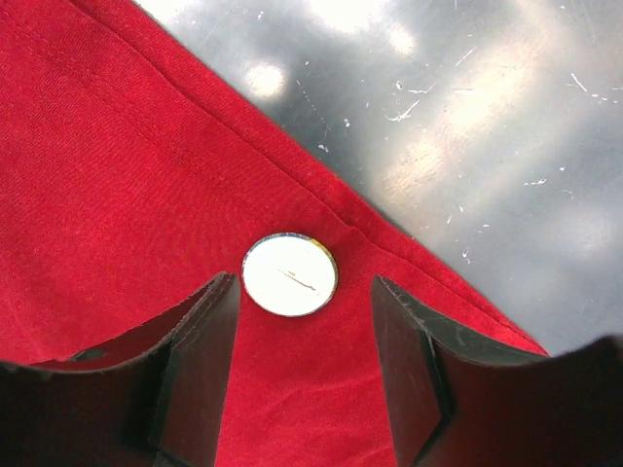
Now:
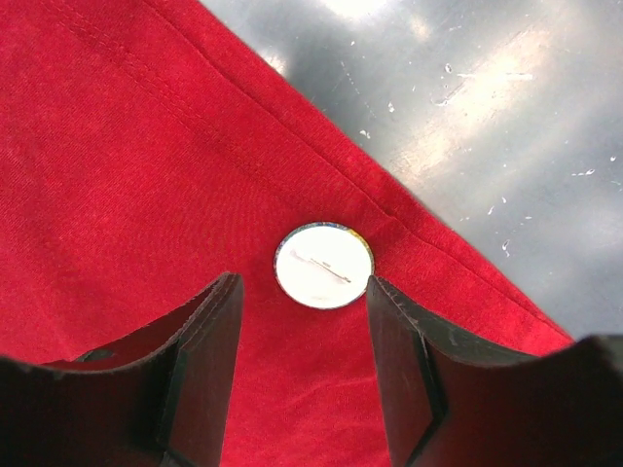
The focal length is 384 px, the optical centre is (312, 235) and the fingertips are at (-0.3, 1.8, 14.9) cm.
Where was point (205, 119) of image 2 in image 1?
[169, 136]
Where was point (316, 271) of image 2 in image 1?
[281, 279]
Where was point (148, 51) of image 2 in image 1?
[112, 73]
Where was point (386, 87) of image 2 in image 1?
[341, 103]
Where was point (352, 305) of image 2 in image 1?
[319, 313]
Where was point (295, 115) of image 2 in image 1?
[256, 132]
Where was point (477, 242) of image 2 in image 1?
[437, 250]
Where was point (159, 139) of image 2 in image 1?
[126, 155]
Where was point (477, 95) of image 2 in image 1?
[429, 110]
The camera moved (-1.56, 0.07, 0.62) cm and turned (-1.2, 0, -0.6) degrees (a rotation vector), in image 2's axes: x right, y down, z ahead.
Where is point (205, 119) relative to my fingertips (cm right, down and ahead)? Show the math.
In image 1: (169, 136)
Lens distortion: small
Corrected for the turn = (169, 136) rotated by (1.2, 0, 0.6) degrees = (169, 126)
Parallax in x = 169 - 205 = -36 px
Pixels from centre = 169 - 312 = -143 px
Depth = (focal length * move right - pixels from centre * move ahead) / parallax = (384 * (-1.56) - (-143) * 0.62) / (-36) = (-599.04 - (-88.66)) / (-36) = -510.38 / (-36) = 14.2 cm
Right of the camera = (x - centre x) * depth / focal length = (205 - 312) * 14.2 / 384 = -4.0 cm
Down from the camera = (y - centre y) * depth / focal length = (119 - 235) * 14.2 / 384 = -4.3 cm
From the fingertips = (right, down, depth) - fingertips = (-4.0, -4.3, 14.2) - (-0.3, 1.8, 14.9) = (-3.7, -6.1, -0.7) cm
Between the fingers? no
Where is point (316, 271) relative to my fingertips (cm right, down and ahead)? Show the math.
In image 1: (281, 279)
Lens distortion: small
Corrected for the turn = (281, 279) rotated by (1.2, 0, 0.6) degrees = (281, 271)
Parallax in x = 281 - 316 = -35 px
Pixels from centre = 281 - 312 = -31 px
Depth = (focal length * move right - pixels from centre * move ahead) / parallax = (384 * (-1.56) - (-31) * 0.62) / (-35) = (-599.04 - (-19.22)) / (-35) = -579.82 / (-35) = 16.6 cm
Right of the camera = (x - centre x) * depth / focal length = (316 - 312) * 16.6 / 384 = 0.2 cm
Down from the camera = (y - centre y) * depth / focal length = (271 - 235) * 16.6 / 384 = 1.6 cm
From the fingertips = (right, down, depth) - fingertips = (0.2, 1.6, 16.6) - (-0.3, 1.8, 14.9) = (0.5, -0.2, 1.7) cm
Between the fingers? maybe
